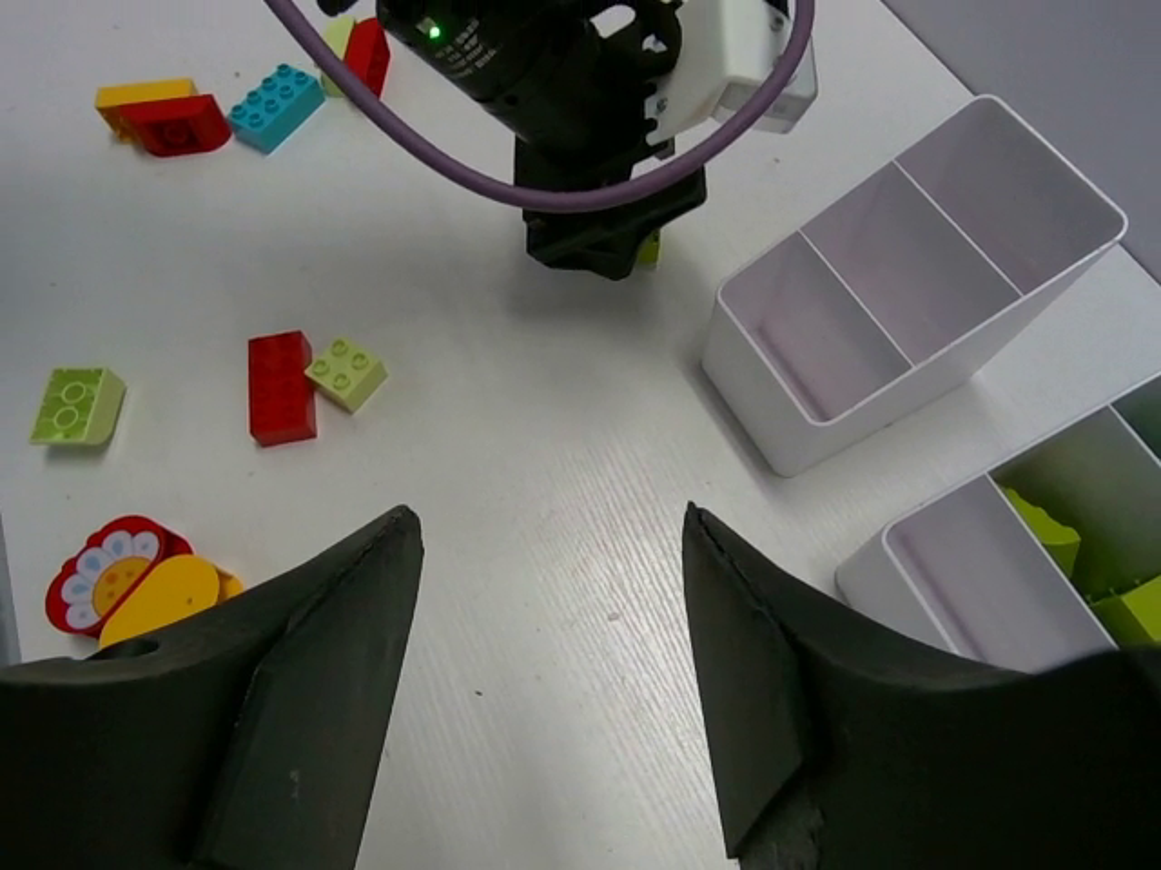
Working up from the photo's lower edge, would the red lego @ column 280, row 390 be met later than the yellow lego @ column 147, row 91?
A. no
B. yes
-> A.
Which has less clearance from the photo's bottom edge, the red lego @ column 280, row 390 or the yellow lego @ column 147, row 91?
A. the yellow lego
B. the red lego
-> B.
